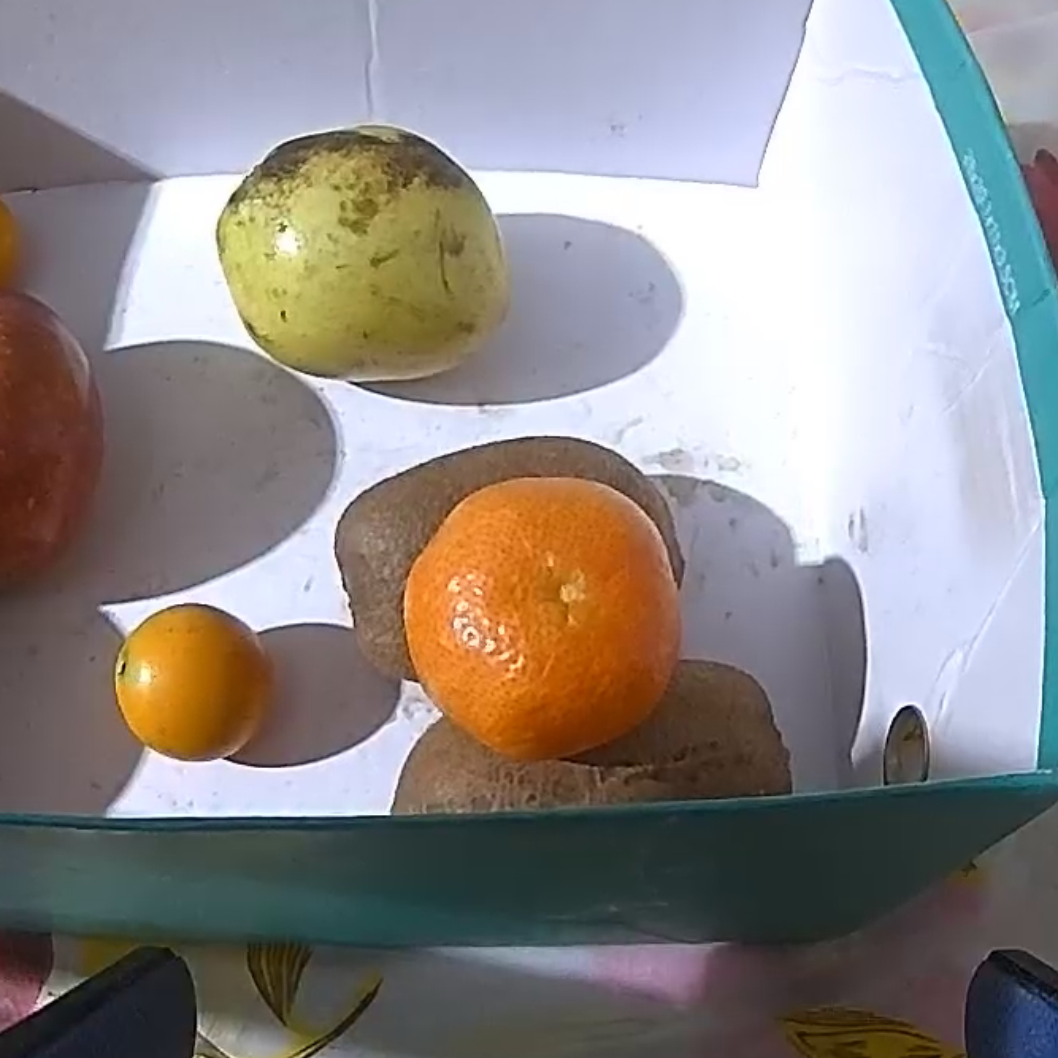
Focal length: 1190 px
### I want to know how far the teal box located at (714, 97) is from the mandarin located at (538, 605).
~16.6 cm.

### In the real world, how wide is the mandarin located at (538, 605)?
~4.3 cm.

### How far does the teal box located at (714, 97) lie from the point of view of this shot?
~26.9 cm.

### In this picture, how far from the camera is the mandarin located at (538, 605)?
~17.9 cm.

